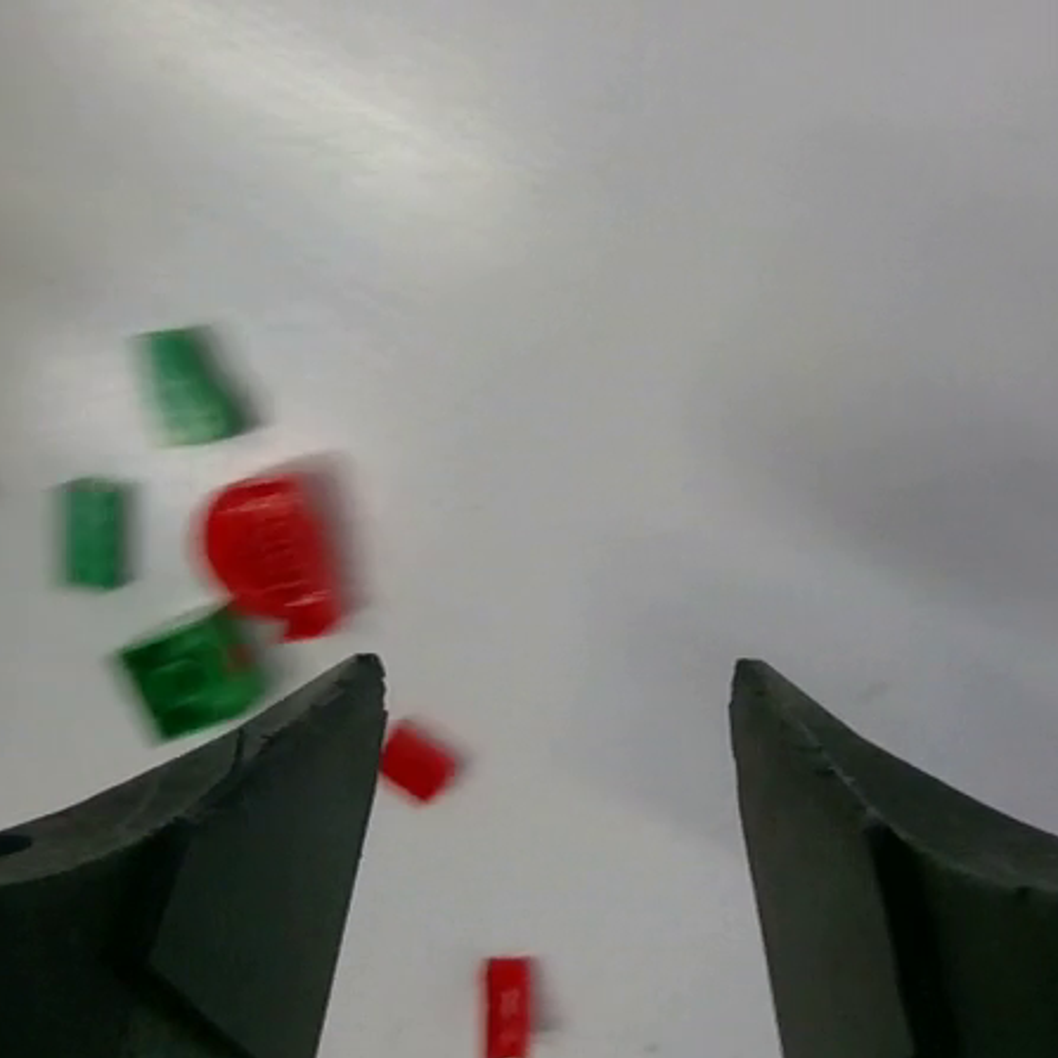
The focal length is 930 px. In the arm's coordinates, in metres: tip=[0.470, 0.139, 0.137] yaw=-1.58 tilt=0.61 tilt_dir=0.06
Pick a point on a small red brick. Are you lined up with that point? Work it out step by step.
Small red brick: pixel (507, 1009)
Going straight down, the gripper lands at: (592, 515)
Offset right in the picture: about -0.027 m
Offset up in the picture: about -0.168 m
Picture right, in the arm's axes = (cos(yaw), sin(yaw)) = (cos(-1.58), sin(-1.58)) = (-0.009, -1.000)
Picture up, in the arm's axes = (-sin(yaw), cos(yaw)) = (1.000, -0.009)
Move = offset right * picture right + offset up * picture up = -0.027 * (-0.009, -1.000) + (-0.168) * (1.000, -0.009) = (-0.168, 0.029) m
Goal = tip + move = (0.470, 0.139) + (-0.168, 0.029) = (0.302, 0.168) m
Distance to move = sqrt((-0.168)^2 + 0.029^2) = 0.170 m
Lined up (within 0.02 m)? 0.170 >= 0.02, so no
